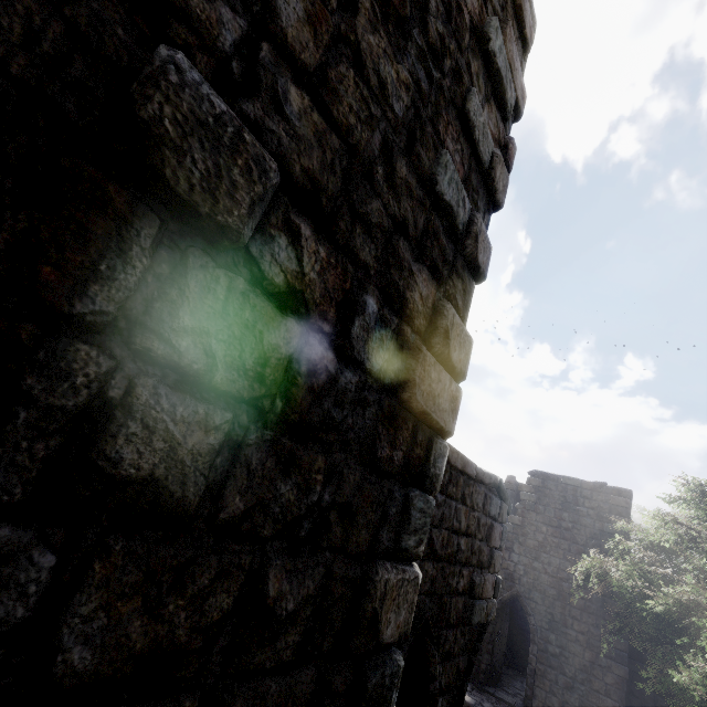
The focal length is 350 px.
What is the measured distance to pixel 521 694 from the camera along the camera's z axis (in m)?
16.3

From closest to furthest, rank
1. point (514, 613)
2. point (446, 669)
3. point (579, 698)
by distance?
1. point (446, 669)
2. point (579, 698)
3. point (514, 613)

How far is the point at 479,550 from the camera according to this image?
238 inches

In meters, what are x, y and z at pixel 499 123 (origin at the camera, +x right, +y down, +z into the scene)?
(1.34, -2.10, 3.23)

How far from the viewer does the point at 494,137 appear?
3.12 metres

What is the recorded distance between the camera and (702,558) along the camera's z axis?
9930mm

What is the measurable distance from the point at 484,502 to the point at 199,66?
6.75 m

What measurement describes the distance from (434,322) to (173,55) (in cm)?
176

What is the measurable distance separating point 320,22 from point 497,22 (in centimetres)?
236

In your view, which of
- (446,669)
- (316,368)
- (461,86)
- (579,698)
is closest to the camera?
(316,368)

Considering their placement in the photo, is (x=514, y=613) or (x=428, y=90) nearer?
(x=428, y=90)

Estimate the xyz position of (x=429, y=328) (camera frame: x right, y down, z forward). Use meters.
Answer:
(0.48, -0.16, 2.24)

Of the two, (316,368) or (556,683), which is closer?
(316,368)

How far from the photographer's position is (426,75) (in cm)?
219

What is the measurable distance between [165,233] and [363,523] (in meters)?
1.51

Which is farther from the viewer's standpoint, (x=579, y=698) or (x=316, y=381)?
(x=579, y=698)

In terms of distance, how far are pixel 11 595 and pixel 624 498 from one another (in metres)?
20.9

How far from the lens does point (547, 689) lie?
1443 cm

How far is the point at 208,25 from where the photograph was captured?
1.11 metres

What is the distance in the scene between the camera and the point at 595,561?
1130 cm

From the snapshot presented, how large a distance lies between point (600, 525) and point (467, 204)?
19074 mm

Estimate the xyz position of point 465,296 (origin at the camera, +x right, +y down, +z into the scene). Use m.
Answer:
(0.85, -0.43, 2.67)

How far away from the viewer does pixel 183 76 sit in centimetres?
97
